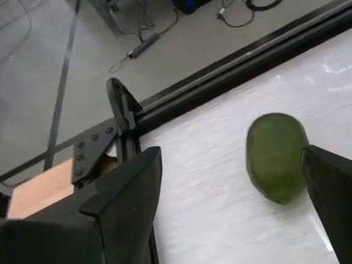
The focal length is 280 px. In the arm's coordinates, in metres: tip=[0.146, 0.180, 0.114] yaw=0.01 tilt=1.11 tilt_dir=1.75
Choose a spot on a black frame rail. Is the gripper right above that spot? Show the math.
Black frame rail: at (270, 50)
Where the gripper would land: (277, 251)
Offset right in the image: about 0.031 m, ignoring height (the point only appears left of the landing spot because of the viewpoint)
Offset up in the image: about 0.202 m
Image right, in the arm's axes = (cos(yaw), sin(yaw)) = (cos(0.01), sin(0.01)) = (1.000, 0.010)
Image up, in the arm's axes = (-sin(yaw), cos(yaw)) = (-0.010, 1.000)
Move = offset right * image right + offset up * image up = 0.031 * (1.000, 0.010) + 0.202 * (-0.010, 1.000) = (0.029, 0.202) m
New position = tip + move = (0.146, 0.180) + (0.029, 0.202) = (0.175, 0.382) m
Distance to move = sqrt(0.029^2 + 0.202^2) = 0.204 m
Lined up (within 0.02 m)? 0.204 >= 0.02, so no
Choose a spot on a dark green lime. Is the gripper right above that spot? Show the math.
Dark green lime: at (278, 157)
Where the gripper would land: (277, 251)
Offset right in the image: about 0.015 m
Offset up in the image: about 0.050 m
Image right, in the arm's axes = (cos(yaw), sin(yaw)) = (cos(0.01), sin(0.01)) = (1.000, 0.010)
Image up, in the arm's axes = (-sin(yaw), cos(yaw)) = (-0.010, 1.000)
Move = offset right * image right + offset up * image up = 0.015 * (1.000, 0.010) + 0.050 * (-0.010, 1.000) = (0.014, 0.050) m
New position = tip + move = (0.146, 0.180) + (0.014, 0.050) = (0.160, 0.230) m
Distance to move = sqrt(0.014^2 + 0.050^2) = 0.052 m
Lined up (within 0.02 m)? 0.052 >= 0.02, so no
